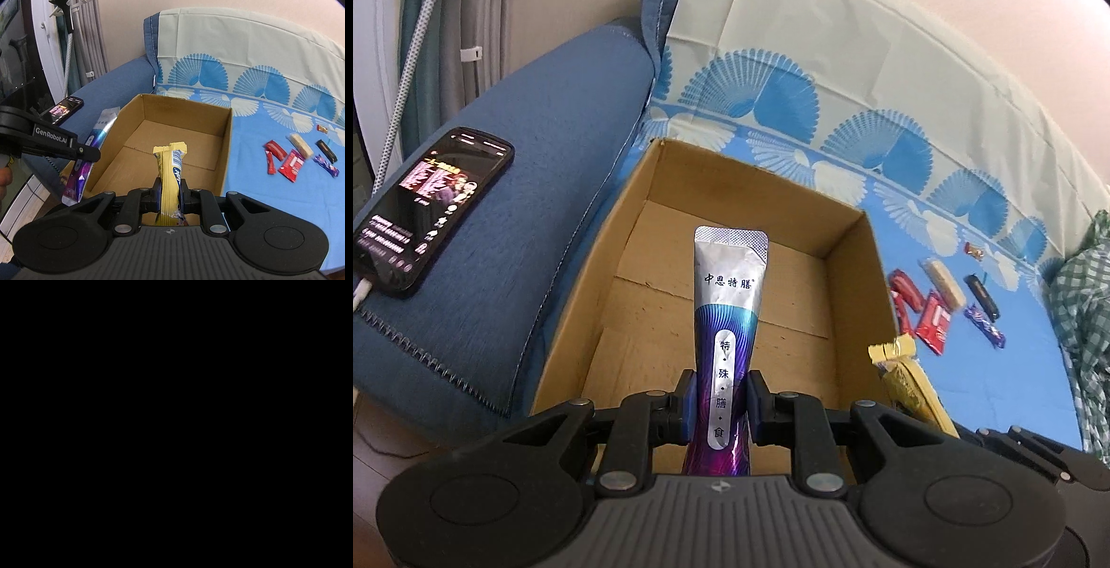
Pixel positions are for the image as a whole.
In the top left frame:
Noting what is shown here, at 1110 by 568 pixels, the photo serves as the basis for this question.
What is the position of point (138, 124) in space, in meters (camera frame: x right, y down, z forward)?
(-0.105, -0.062, 0.505)

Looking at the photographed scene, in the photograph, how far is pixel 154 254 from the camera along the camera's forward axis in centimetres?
4.3

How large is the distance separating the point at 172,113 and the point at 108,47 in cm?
83.7

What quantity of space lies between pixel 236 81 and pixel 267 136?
0.927 feet

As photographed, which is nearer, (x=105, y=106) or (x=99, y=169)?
(x=99, y=169)

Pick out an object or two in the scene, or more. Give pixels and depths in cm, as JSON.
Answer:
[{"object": "blue cloth", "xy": [269, 194], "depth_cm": 34.3}]

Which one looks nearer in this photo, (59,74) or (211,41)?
(211,41)

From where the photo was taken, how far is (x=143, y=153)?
0.43 m

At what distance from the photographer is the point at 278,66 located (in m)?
0.52

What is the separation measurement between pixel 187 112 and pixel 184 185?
36.2 cm

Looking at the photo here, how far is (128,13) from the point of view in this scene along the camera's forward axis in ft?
2.33

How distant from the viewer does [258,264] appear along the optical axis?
34 mm

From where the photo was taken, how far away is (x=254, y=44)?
50.8 cm

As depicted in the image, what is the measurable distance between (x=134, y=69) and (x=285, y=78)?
656 mm

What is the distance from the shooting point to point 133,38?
0.82 metres

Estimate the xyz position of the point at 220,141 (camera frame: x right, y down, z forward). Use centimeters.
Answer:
(14.2, -0.7, 45.1)

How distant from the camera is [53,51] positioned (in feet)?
2.37

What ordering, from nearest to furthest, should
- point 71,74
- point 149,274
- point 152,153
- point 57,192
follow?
point 149,274 < point 57,192 < point 152,153 < point 71,74
